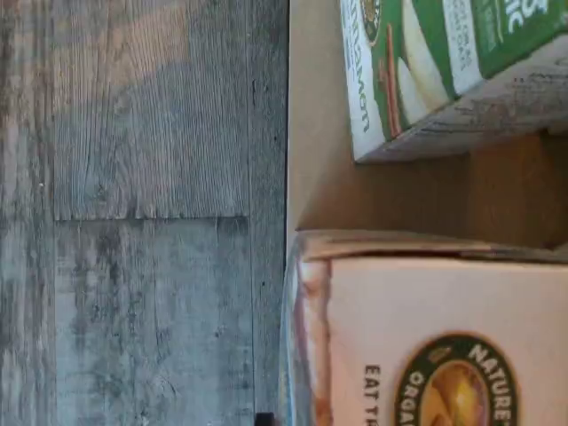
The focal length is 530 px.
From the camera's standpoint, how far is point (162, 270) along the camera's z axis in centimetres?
36.8

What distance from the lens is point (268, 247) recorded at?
370mm

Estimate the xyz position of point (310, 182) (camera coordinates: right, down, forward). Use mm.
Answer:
(10, -22, 292)

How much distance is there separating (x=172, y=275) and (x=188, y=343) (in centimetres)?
4.7

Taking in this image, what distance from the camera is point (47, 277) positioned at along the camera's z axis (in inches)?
14.40

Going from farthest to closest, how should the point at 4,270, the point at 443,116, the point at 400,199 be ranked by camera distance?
the point at 4,270 > the point at 400,199 > the point at 443,116

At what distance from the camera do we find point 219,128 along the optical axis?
1.214ft

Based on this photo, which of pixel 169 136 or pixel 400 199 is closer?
pixel 400 199

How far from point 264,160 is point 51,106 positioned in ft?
0.49

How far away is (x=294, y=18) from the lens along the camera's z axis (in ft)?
0.96

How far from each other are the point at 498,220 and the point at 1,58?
339 millimetres

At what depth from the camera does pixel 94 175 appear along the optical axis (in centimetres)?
36.7

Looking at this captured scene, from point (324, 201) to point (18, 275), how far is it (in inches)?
8.74

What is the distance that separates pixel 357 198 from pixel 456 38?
0.16 meters

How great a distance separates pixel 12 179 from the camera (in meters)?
0.37

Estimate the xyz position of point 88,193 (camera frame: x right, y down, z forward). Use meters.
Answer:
(-0.139, -0.020, 0.367)

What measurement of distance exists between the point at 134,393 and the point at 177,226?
117 mm

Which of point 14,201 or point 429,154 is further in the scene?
point 14,201

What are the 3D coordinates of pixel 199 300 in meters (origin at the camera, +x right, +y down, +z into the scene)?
(-0.064, 0.053, 0.368)

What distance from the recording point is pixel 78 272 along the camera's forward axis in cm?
36.6

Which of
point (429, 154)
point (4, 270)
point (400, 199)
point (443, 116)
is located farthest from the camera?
point (4, 270)

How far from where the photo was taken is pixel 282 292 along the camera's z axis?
36.9 cm

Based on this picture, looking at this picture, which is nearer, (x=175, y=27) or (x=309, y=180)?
(x=309, y=180)
